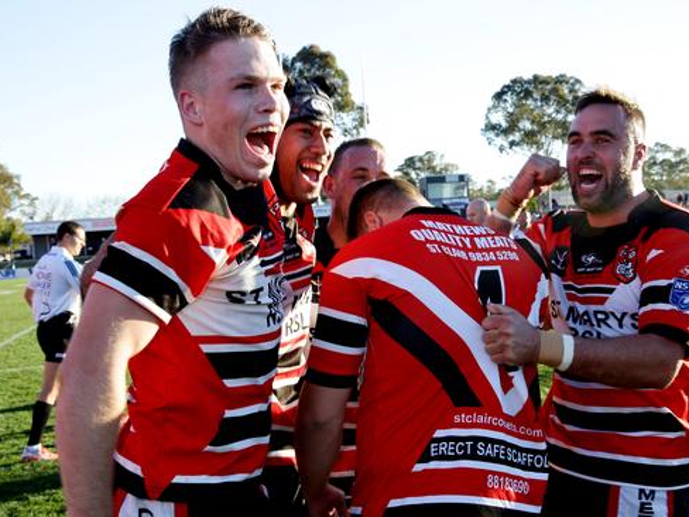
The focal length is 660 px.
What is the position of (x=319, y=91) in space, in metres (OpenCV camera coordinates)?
(-0.12, -0.83, 3.28)

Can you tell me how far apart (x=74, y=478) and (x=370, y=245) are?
106cm

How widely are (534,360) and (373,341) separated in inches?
22.0

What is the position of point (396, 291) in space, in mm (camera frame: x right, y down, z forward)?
(158, 102, 2020)

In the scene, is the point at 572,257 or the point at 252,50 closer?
the point at 252,50

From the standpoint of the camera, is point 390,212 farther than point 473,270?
Yes

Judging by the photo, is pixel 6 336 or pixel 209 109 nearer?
pixel 209 109

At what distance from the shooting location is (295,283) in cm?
270

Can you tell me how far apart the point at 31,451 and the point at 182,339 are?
19.2 feet

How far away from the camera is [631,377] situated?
254 cm

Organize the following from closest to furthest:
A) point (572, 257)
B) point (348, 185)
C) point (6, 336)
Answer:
1. point (572, 257)
2. point (348, 185)
3. point (6, 336)

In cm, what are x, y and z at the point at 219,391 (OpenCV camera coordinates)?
(-36, 38, 188)

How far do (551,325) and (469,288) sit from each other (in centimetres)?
140

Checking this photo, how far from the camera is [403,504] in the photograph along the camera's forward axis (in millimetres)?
1964

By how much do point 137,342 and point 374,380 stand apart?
758mm

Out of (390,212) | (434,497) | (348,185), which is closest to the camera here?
(434,497)

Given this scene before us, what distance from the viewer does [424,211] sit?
2333 millimetres

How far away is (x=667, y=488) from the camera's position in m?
2.82

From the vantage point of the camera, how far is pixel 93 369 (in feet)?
5.42

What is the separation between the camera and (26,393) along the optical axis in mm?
9998

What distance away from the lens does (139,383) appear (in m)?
1.89

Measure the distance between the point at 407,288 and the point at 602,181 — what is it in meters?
1.57

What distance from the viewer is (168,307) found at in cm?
171
